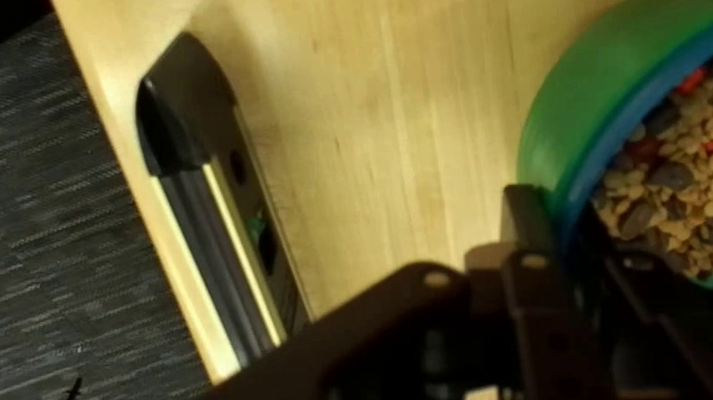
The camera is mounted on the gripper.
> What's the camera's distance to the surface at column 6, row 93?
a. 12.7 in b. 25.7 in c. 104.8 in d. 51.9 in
d
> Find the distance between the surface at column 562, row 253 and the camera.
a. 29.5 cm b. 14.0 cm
b
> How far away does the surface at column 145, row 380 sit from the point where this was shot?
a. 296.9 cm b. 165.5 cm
b
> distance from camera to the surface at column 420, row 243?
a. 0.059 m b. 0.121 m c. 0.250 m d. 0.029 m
c
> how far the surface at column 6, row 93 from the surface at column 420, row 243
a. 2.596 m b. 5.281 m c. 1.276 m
c
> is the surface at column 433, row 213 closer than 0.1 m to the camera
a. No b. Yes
a
